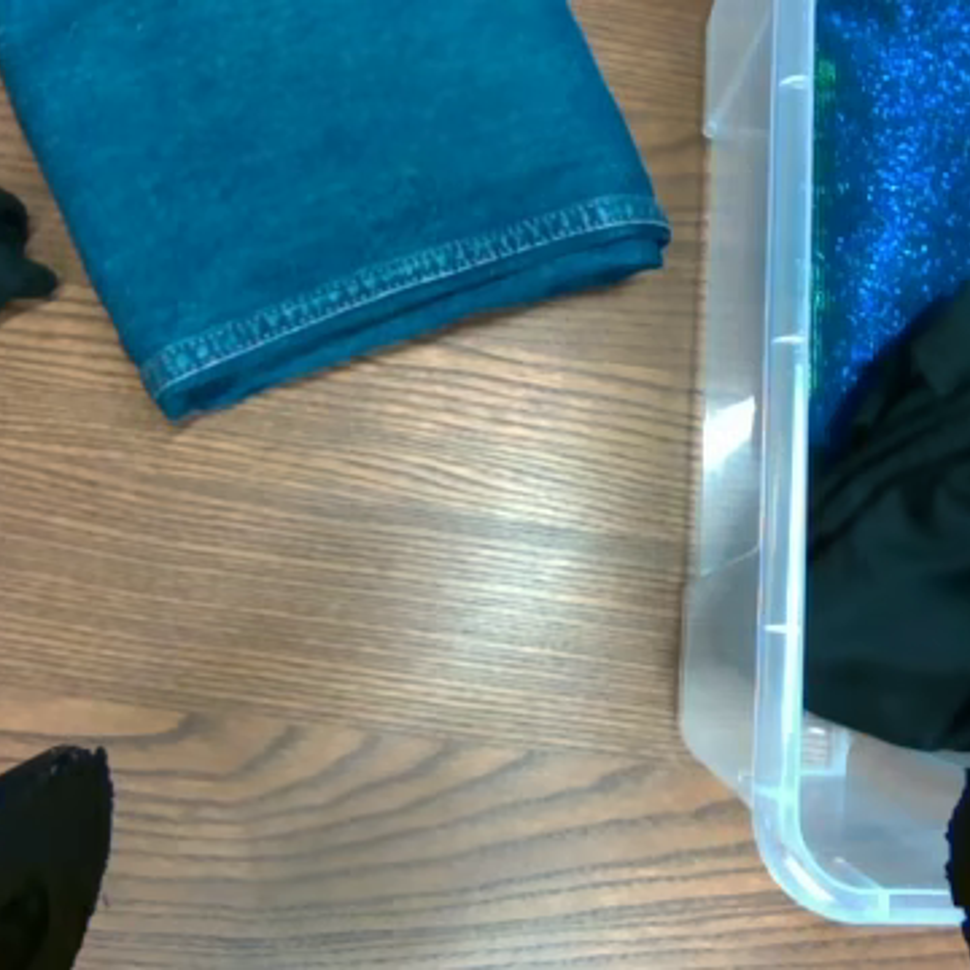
**hey, is the blue denim cloth near (346, 173) to the right of the gripper right now? (Y/N)**
N

**Which vertical direction in the image leads the gripper toward the blue denim cloth near (346, 173)?**
up

